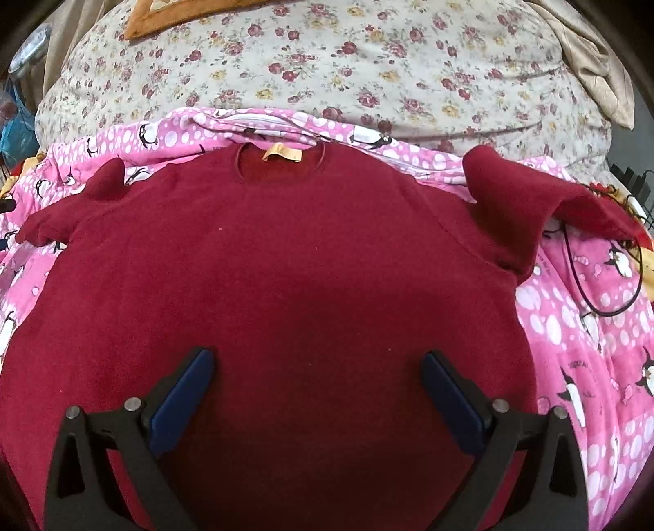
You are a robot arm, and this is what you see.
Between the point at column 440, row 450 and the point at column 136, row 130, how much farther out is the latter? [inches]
7.5 in farther.
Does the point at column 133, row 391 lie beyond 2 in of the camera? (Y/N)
Y.
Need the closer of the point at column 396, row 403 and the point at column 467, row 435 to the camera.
It's the point at column 467, row 435.
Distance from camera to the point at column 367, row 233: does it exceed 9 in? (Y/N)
N.
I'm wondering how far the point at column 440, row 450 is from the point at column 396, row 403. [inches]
I get 1.2 in.
